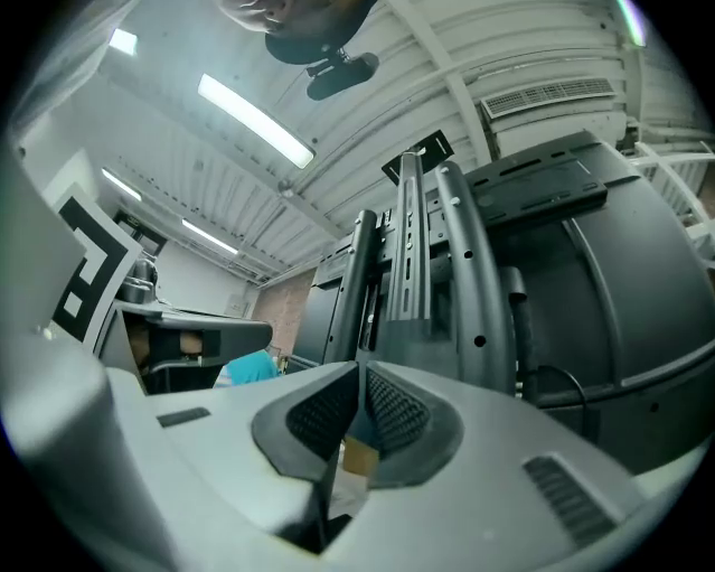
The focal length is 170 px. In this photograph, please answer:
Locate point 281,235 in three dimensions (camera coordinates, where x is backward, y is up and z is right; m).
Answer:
(-2.722, 0.868, -1.322)

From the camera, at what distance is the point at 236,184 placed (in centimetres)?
180.7

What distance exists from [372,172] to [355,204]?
48.3 cm

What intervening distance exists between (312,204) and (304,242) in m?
0.879

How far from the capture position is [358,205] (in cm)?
198.7

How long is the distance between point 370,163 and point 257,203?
1716mm

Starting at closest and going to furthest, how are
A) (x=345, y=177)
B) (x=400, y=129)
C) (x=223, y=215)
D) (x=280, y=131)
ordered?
(x=280, y=131) < (x=400, y=129) < (x=345, y=177) < (x=223, y=215)

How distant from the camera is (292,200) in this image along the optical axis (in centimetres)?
184.0

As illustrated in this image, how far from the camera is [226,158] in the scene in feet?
4.055

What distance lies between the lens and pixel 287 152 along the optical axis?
3.437ft

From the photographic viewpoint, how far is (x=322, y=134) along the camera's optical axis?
1.241 metres

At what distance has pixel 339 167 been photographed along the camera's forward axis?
1.548m

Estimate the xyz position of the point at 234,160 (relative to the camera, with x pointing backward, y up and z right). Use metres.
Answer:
(-1.287, 1.302, -1.301)

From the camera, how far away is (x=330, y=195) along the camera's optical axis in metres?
1.895

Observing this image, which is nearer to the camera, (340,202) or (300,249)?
(340,202)

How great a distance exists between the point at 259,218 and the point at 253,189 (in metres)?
0.592

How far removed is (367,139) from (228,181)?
1.939 meters

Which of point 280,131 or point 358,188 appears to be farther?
point 358,188

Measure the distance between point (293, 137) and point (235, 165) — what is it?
0.932m

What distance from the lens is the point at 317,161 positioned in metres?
1.507

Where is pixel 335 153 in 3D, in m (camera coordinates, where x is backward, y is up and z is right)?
(-1.415, 1.314, -0.229)

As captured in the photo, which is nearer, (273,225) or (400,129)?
(400,129)

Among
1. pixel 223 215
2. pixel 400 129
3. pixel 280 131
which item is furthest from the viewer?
pixel 223 215
